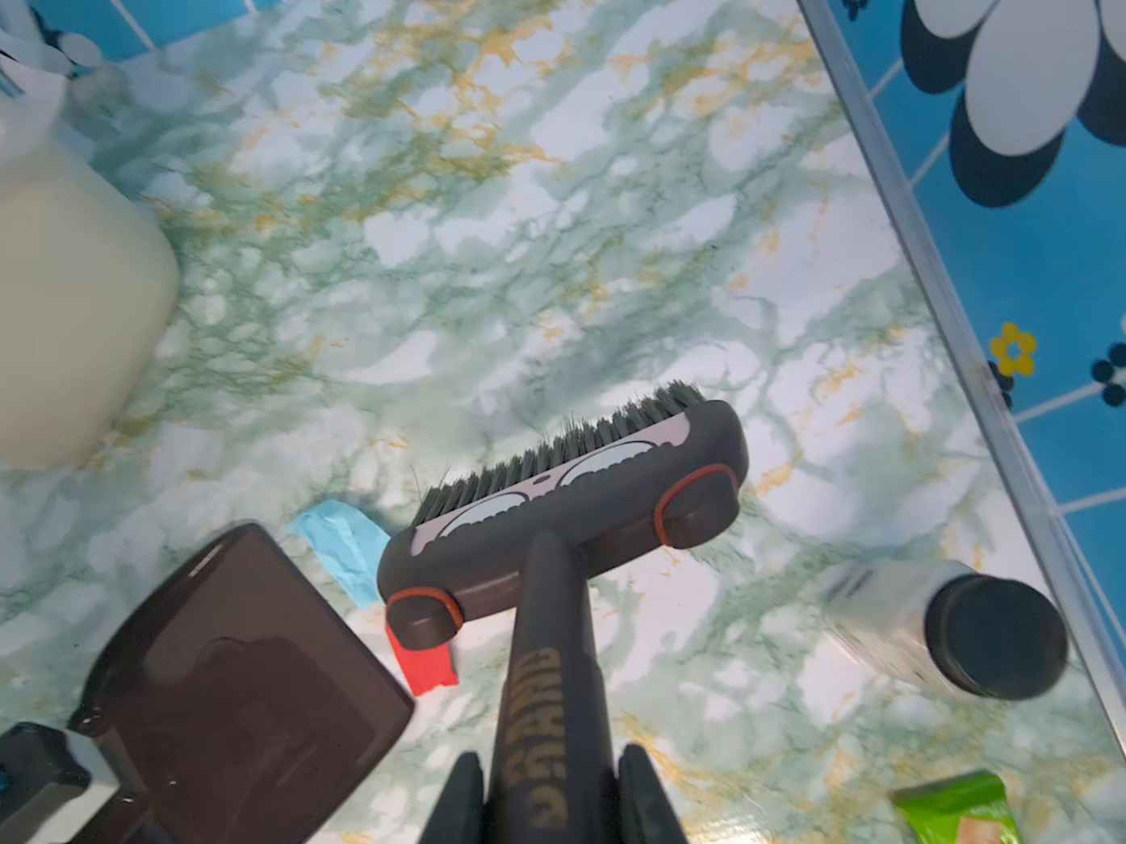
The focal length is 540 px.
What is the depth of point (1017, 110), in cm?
30.4
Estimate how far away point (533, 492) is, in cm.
17.6
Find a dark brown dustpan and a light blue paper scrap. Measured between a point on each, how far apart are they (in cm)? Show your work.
Dark brown dustpan: at (241, 711), depth ~ 31.9 cm
Light blue paper scrap: at (349, 542), depth ~ 33.0 cm
Gap in the image plane ~ 11.0 cm
Depth gap = 33.0 - 31.9 = 1.1 cm
Distance = sqrt(gap in the image plane**2 + depth gap**2) = sqrt(11.0**2 + 1.1**2) = 11.1 cm
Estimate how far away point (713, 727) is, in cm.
30.1
